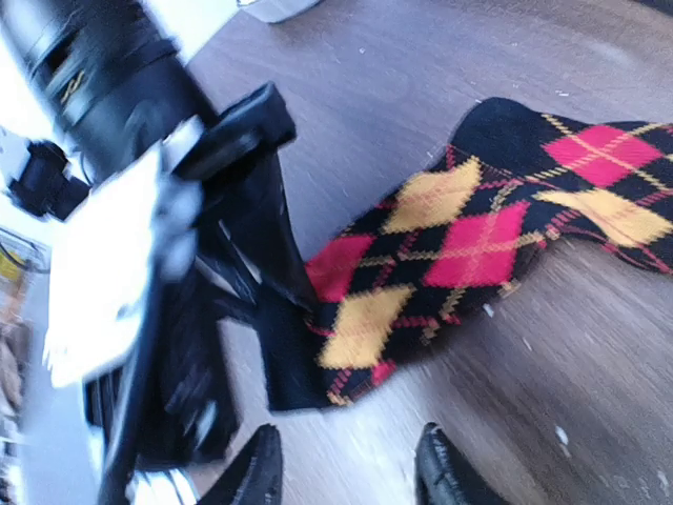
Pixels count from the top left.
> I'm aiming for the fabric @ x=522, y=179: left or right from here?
right
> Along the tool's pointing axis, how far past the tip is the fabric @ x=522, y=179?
8.2cm
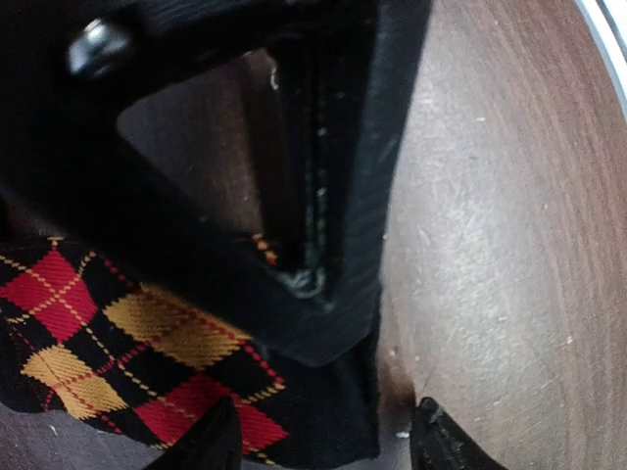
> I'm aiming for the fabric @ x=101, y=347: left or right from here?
left
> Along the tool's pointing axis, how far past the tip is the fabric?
0.8cm
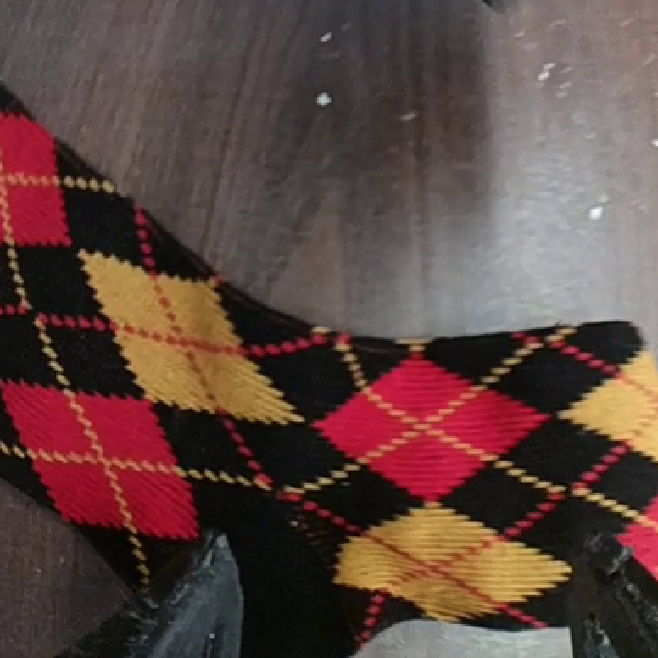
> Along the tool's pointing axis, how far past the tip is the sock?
3.3cm
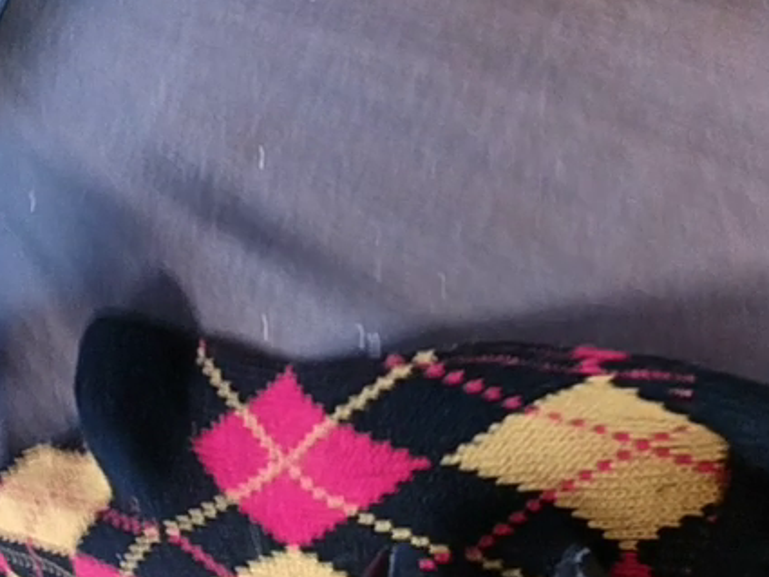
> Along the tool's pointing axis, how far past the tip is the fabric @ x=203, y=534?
1.8cm
